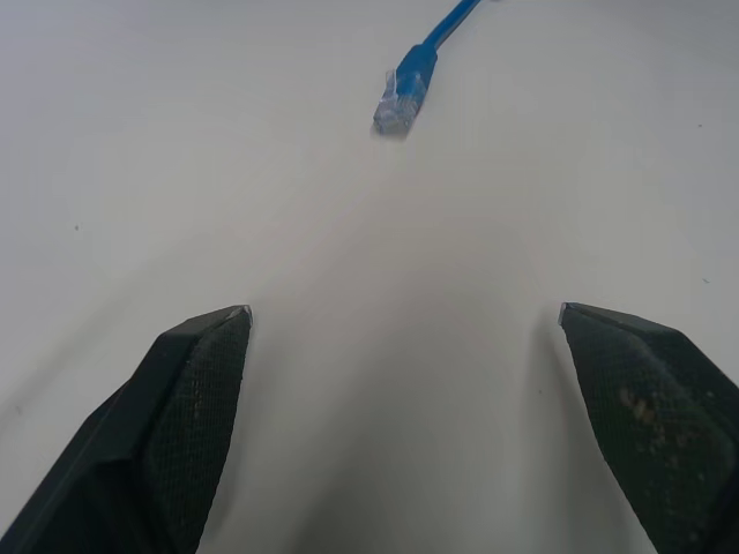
For the surface at <463, 244> and the surface at <456, 499>, how much farther from the camera is the first (cm)?
=> Approx. 3.3 centimetres.
Which would the camera see as farther away: the surface at <215, 362> or the surface at <243, 407>?
=> The surface at <243, 407>.
Give the depth of the surface at <37, 377> relative to the camera. In cm, please.
=> Approx. 10.7 centimetres.
Checking: how far is the surface at <413, 293> from my camera right now (cm)?
=> Approx. 12.1 centimetres.
Estimate the camera's range to the surface at <331, 458>. In cm, please.
=> Approx. 9.9 centimetres.
How far is it from the surface at <37, 377> over to the surface at <331, 458> (cm)?
=> Approx. 7.3 centimetres.
